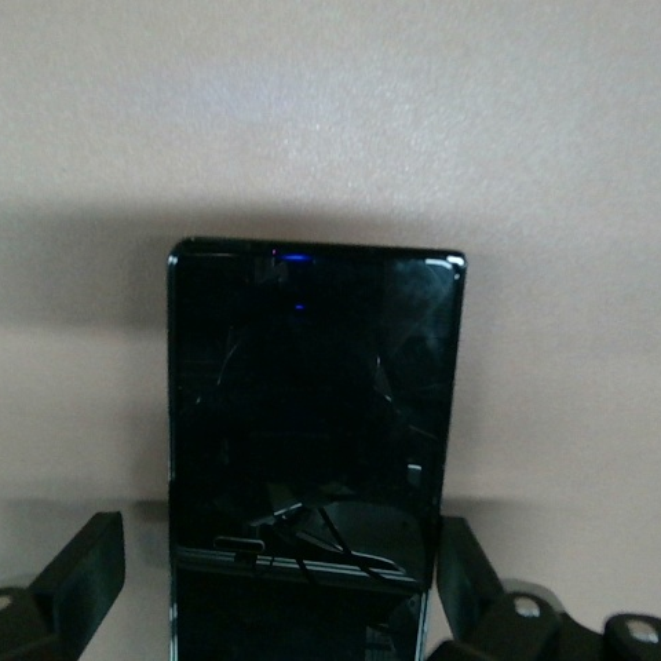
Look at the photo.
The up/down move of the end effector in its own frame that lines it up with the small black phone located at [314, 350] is 6.0 centimeters up.
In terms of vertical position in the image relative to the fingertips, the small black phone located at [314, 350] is further up.
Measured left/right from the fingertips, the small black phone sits 0.9 centimeters right.
